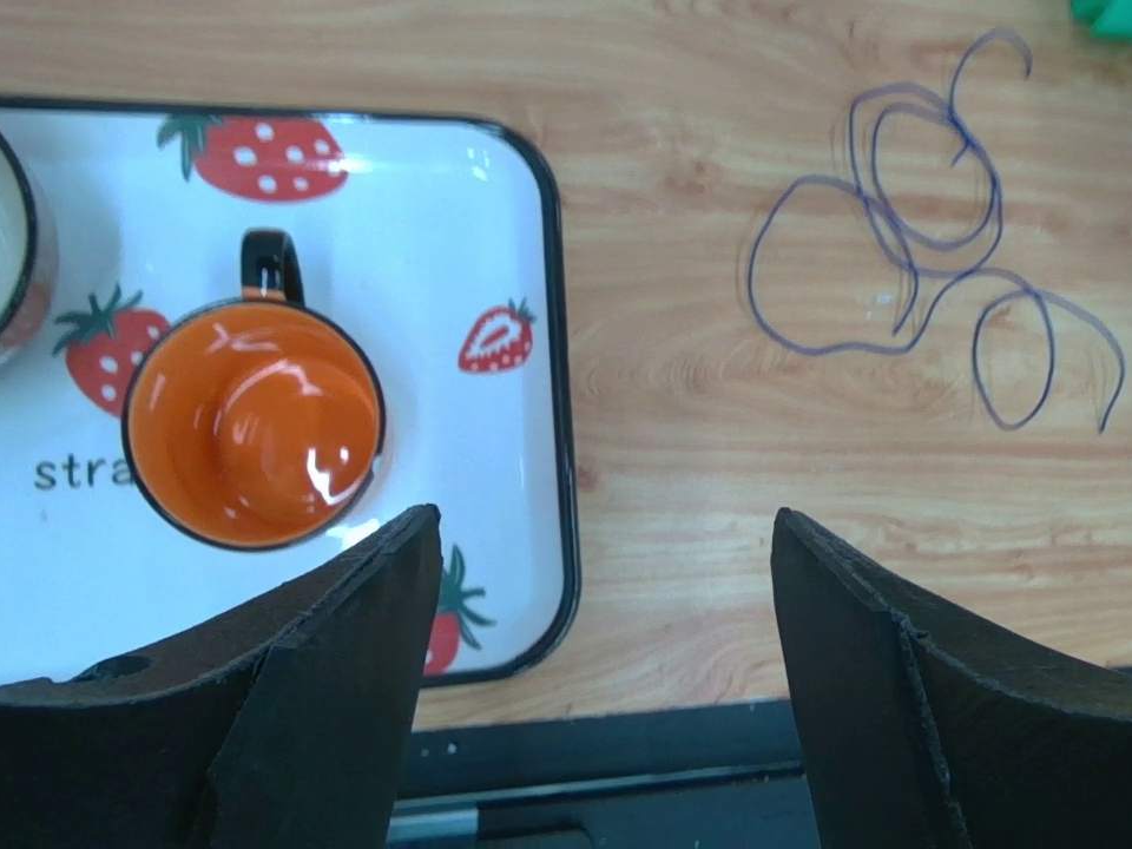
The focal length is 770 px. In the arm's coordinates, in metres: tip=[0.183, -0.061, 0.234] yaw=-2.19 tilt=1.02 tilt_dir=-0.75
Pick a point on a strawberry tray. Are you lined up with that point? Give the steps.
Strawberry tray: pixel (429, 230)
Going straight down, the gripper lands at: (509, 529)
Gap right in the image ~ -0.043 m
Gap up in the image ~ 0.143 m
Image right, in the arm's axes = (cos(yaw), sin(yaw)) = (cos(-2.19), sin(-2.19)) = (-0.580, -0.814)
Image up, in the arm's axes = (-sin(yaw), cos(yaw)) = (0.814, -0.580)
Move = gap right * image right + gap up * image up = -0.043 * (-0.580, -0.814) + 0.143 * (0.814, -0.580) = (0.141, -0.048) m
Goal = tip + move = (0.183, -0.061) + (0.141, -0.048) = (0.324, -0.109) m
Length of the move = sqrt(0.141**2 + (-0.048)**2) = 0.149 m
Lined up (within 0.02 m)? 0.149 >= 0.02, so no
